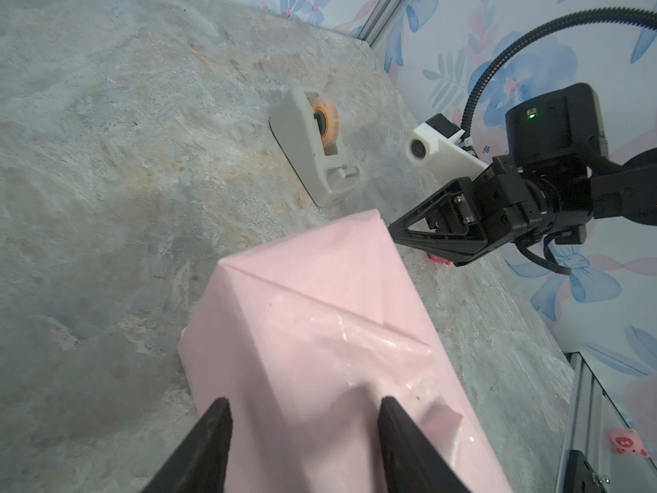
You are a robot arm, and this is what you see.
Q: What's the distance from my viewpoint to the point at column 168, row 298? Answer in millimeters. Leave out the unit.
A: 183
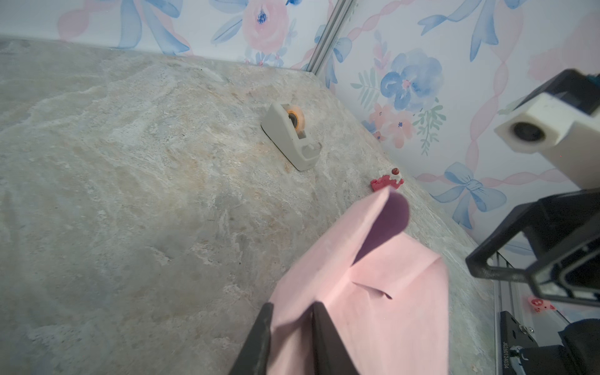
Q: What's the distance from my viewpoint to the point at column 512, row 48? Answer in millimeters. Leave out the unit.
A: 448
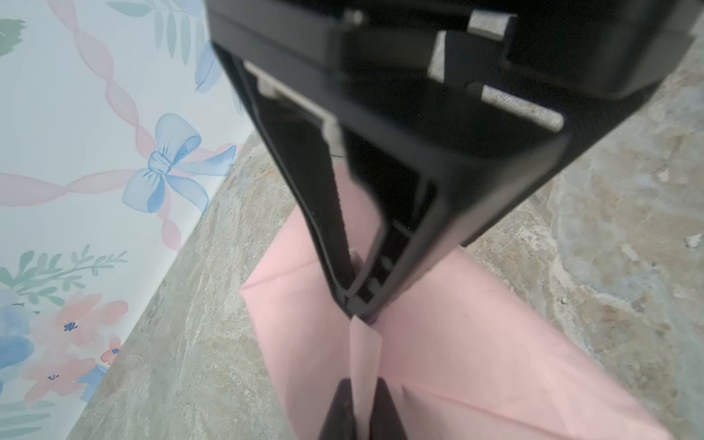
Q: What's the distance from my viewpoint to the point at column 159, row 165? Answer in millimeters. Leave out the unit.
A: 457
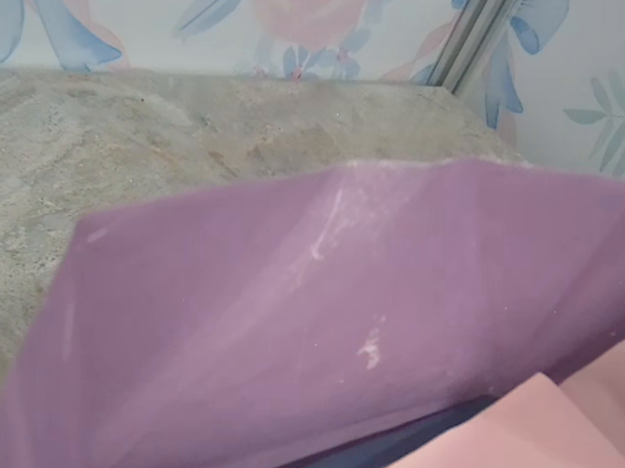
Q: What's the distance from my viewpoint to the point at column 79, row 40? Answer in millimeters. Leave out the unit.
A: 495
